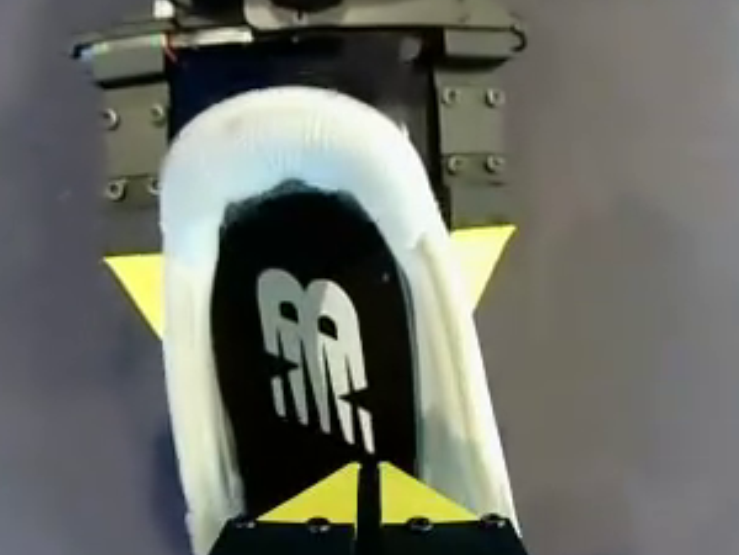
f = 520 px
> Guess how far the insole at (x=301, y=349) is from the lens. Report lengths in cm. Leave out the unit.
15.2
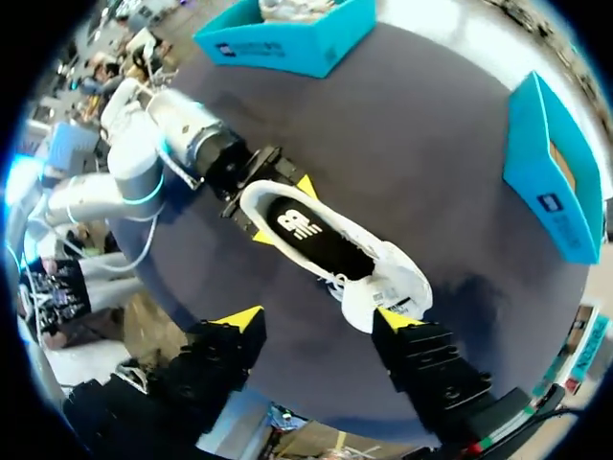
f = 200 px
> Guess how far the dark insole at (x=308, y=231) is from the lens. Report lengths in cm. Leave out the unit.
27.8
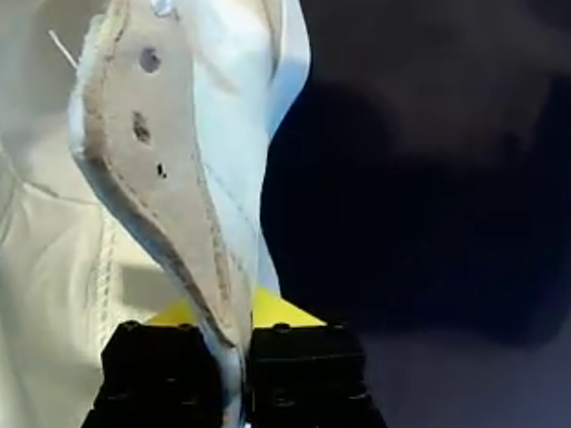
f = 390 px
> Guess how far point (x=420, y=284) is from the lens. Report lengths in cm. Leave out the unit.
21.4
